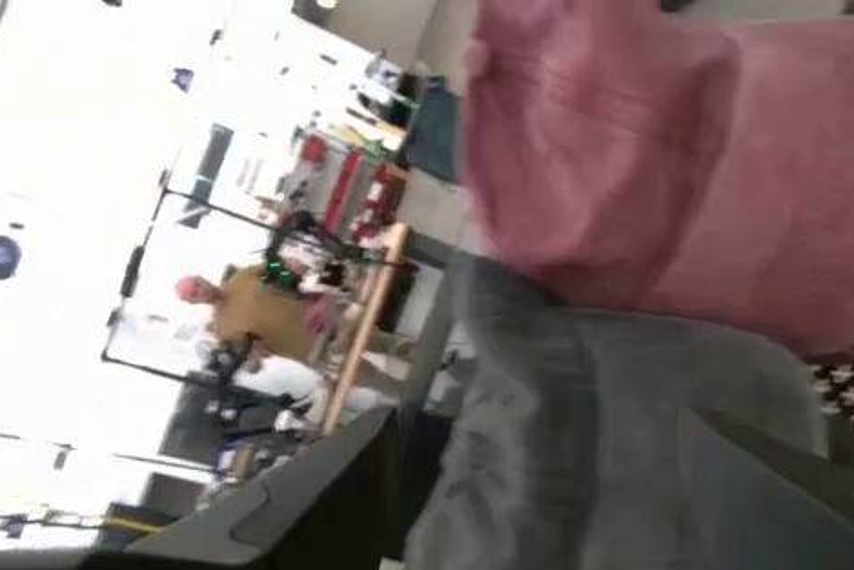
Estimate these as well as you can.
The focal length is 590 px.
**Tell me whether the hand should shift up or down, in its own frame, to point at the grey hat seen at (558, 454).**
down

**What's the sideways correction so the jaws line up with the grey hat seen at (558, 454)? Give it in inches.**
0.6 in to the right

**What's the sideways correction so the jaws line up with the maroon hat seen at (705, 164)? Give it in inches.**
2.8 in to the right

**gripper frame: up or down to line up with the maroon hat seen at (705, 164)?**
up

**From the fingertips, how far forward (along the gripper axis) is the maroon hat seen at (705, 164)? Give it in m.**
0.137 m

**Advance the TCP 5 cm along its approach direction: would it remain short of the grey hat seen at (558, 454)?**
yes

